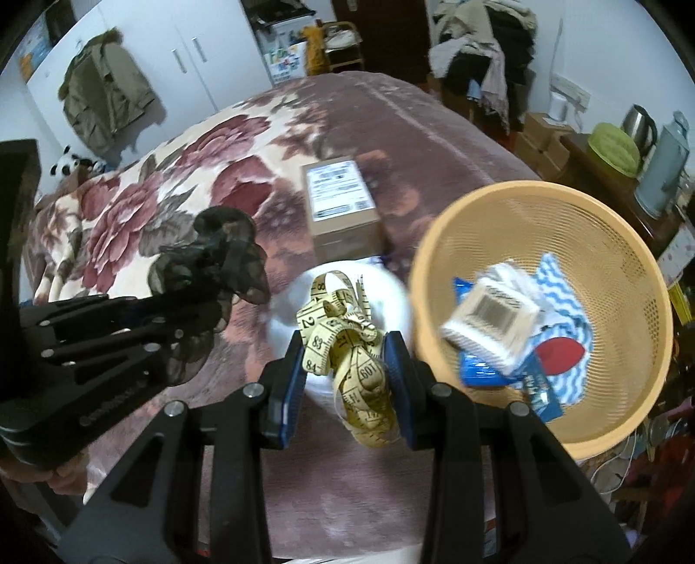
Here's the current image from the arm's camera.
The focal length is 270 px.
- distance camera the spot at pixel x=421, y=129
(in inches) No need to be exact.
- Maybe 19 inches.
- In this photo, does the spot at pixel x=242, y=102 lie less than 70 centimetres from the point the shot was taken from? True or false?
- False.
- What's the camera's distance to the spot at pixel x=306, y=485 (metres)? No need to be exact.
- Close to 0.21 metres.
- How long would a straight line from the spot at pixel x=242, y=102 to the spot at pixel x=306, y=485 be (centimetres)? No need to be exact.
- Best guess: 131 centimetres.
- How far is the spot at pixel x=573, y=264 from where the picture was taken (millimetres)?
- Close to 236 millimetres.
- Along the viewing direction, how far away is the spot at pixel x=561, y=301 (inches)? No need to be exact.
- The spot at pixel x=561, y=301 sits about 9 inches away.
